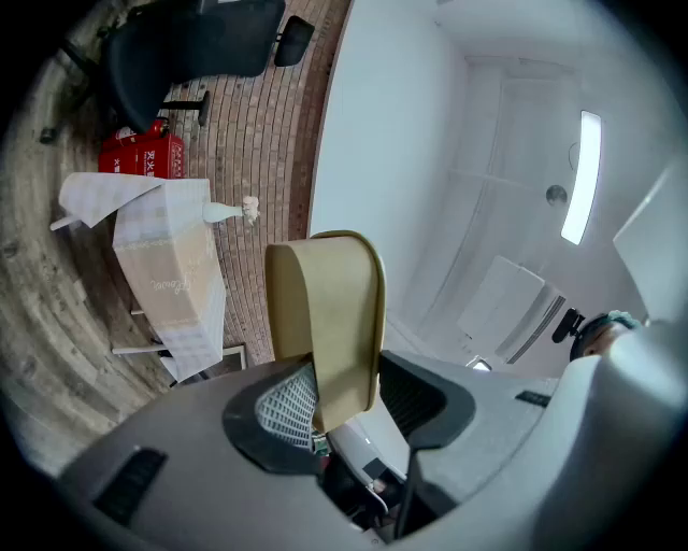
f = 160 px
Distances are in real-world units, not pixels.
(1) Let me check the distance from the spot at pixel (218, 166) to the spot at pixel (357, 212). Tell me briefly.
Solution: roughly 111 cm
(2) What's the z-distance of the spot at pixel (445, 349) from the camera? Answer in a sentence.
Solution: It's about 210 cm away.
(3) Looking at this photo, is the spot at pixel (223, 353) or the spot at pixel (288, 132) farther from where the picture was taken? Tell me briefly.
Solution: The spot at pixel (223, 353), I'd say.
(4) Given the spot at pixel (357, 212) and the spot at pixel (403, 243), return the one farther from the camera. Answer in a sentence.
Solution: It's the spot at pixel (403, 243).
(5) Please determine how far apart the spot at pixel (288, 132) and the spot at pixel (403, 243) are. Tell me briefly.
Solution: Somewhere around 161 cm.
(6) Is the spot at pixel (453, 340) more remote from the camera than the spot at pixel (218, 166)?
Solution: yes
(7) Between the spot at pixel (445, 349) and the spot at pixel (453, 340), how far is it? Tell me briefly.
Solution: ~21 cm
